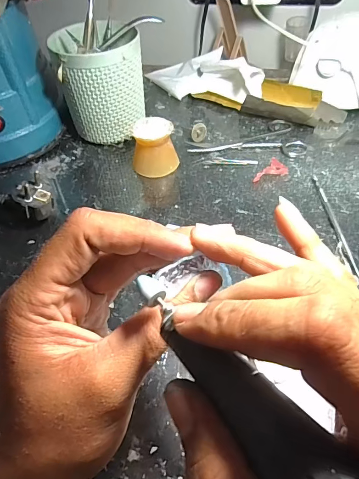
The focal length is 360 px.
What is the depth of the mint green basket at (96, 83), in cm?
42.9
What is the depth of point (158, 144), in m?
0.377
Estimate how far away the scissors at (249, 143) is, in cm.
43.5
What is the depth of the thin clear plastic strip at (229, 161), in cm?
41.1
